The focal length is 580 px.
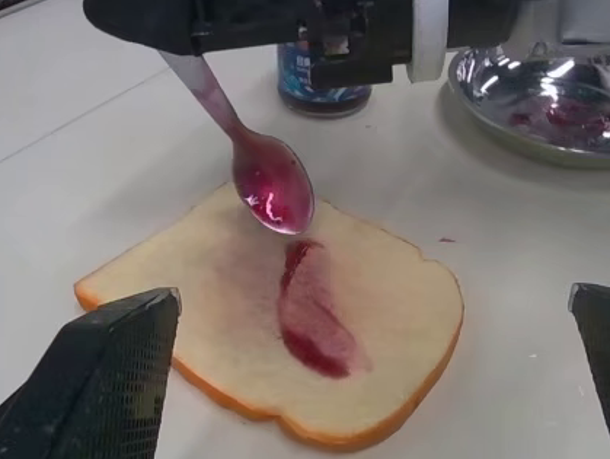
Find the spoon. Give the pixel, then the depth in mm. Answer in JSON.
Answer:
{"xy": [203, 82], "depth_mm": 208}

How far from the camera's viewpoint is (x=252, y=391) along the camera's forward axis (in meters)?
0.192

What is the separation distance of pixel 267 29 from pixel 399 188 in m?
0.119

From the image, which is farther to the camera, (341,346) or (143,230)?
(143,230)

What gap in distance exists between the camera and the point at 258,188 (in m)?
0.218

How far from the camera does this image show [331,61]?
7.45 inches

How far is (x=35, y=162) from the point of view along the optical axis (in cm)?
30.4

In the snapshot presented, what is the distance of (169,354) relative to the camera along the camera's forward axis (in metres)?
0.100

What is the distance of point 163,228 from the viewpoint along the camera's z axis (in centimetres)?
26.4

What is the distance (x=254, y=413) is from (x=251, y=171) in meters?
0.088

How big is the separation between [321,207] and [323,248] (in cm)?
2.6

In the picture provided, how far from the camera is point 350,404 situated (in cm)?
18.7

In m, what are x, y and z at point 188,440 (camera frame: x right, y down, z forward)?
(-0.038, 0.070, 0.187)

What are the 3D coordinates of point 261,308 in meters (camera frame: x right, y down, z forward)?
(-0.017, 0.030, 0.218)

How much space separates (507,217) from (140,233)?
16.9 cm

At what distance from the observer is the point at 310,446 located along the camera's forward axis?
18.4 centimetres

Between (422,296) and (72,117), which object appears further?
(72,117)

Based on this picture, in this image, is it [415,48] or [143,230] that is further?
[143,230]

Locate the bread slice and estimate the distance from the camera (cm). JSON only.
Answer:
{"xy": [366, 340], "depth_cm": 20.6}
